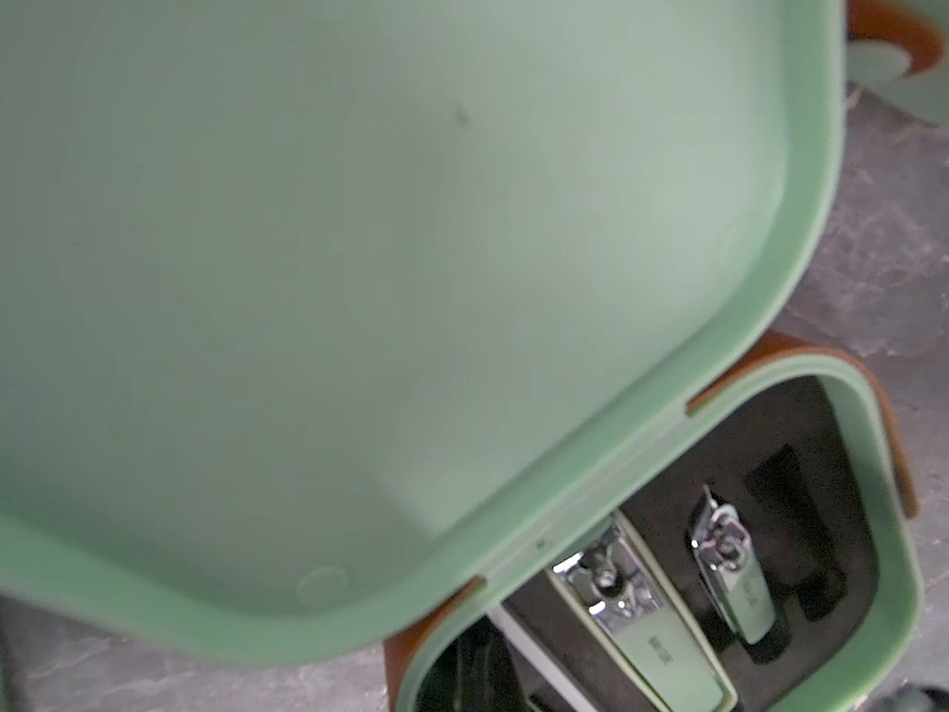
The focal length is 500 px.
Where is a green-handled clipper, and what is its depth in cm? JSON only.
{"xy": [613, 584], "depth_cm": 10.0}
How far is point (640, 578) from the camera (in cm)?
10.2
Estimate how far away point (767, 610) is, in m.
0.118
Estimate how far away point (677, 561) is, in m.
0.106
